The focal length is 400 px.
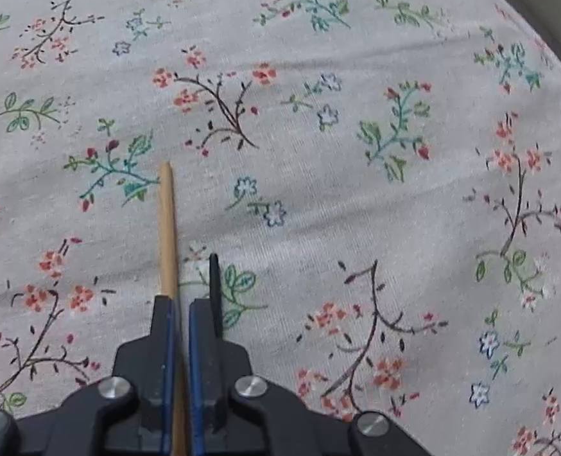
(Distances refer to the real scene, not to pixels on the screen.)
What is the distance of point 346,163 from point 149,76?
9.4 cm

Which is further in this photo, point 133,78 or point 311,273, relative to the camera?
point 133,78

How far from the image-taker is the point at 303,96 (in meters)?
0.16

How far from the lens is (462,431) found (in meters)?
0.12

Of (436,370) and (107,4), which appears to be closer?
(436,370)

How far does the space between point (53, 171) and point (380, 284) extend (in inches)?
5.33

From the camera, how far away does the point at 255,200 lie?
0.466 feet

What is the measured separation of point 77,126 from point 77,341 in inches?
3.59

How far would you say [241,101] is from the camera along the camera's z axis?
0.16m

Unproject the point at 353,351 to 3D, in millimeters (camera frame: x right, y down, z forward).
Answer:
(26, 40, 126)

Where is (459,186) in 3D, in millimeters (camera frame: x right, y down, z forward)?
(72, -15, 146)

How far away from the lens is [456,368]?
123 mm

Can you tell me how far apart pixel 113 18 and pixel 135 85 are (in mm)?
52

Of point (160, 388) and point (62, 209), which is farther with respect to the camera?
point (62, 209)

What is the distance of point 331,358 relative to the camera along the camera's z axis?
125 millimetres

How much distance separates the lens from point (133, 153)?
14.7cm

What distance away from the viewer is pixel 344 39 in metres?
0.17

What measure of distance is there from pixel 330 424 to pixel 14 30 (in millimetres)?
244

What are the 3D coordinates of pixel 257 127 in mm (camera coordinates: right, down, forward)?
(-8, -39, 153)

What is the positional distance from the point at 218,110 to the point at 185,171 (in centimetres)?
3.0

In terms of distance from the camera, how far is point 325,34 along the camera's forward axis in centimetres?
16.9

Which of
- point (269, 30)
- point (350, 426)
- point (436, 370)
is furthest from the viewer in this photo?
point (269, 30)

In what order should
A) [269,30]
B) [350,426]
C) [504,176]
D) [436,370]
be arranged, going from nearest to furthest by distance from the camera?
[350,426], [436,370], [504,176], [269,30]
